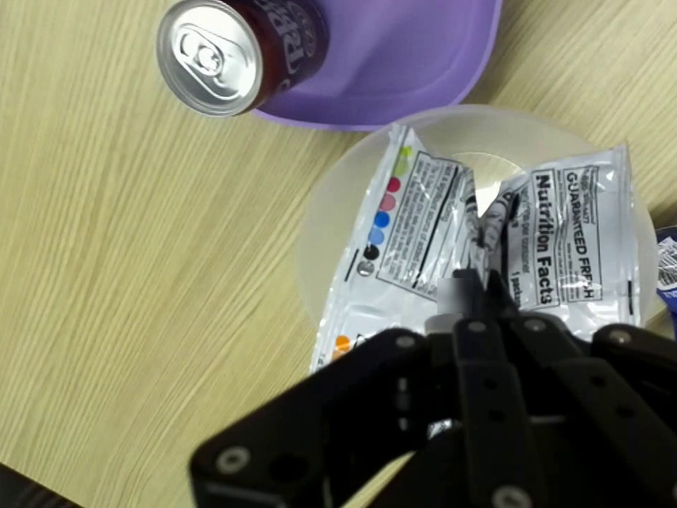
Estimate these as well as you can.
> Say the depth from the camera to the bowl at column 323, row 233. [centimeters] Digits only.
30.9
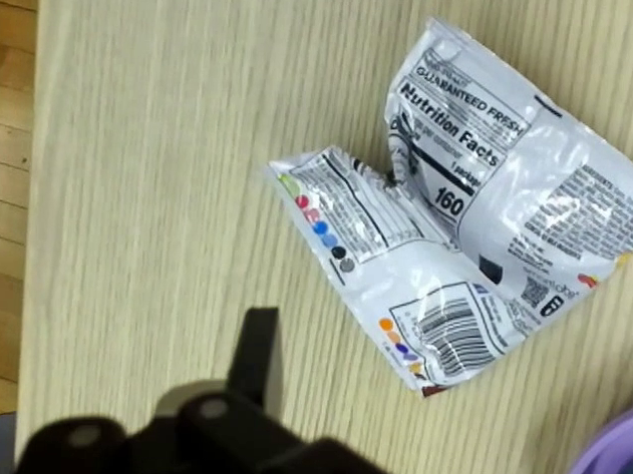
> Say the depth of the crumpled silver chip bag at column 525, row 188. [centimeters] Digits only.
26.7
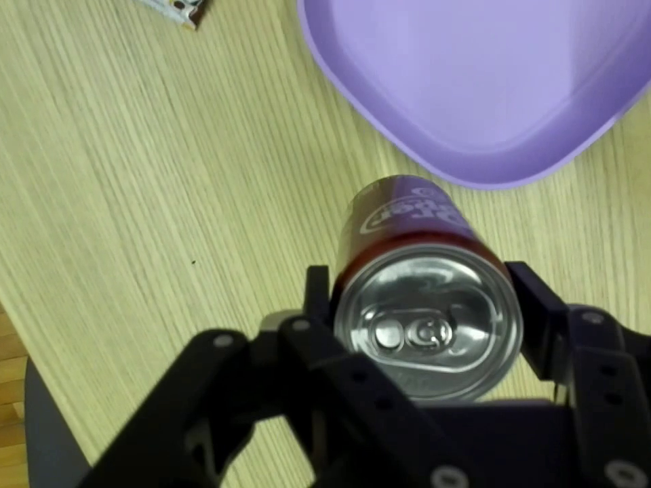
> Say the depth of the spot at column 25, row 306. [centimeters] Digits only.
33.4
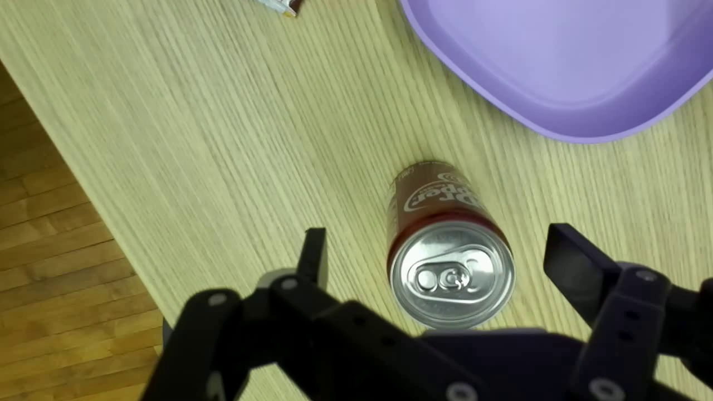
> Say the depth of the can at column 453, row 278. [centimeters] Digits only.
17.8
